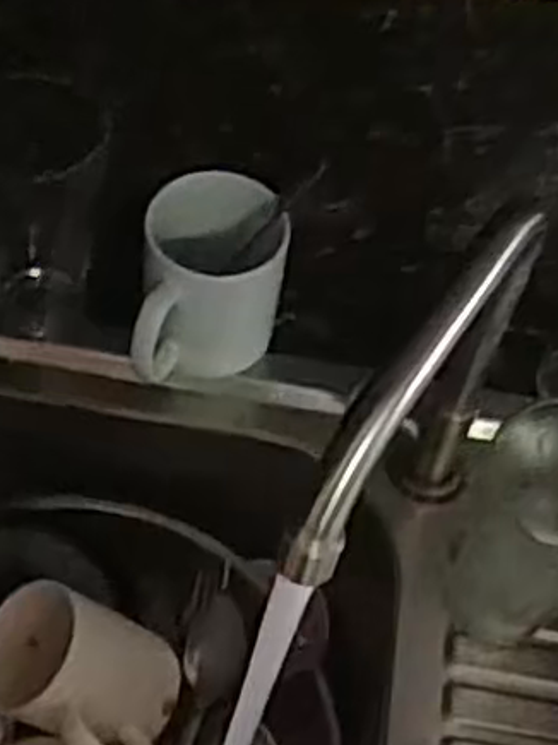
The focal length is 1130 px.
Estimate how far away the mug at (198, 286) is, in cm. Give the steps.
Edges: (210, 169), (210, 378)
Physical size ≈ 11.5 cm
Size in the image = 378 - 169 = 209 px
Depth = focal length × physical size / size in the image = 1130 × 11.5 / 209 = 62.2 cm
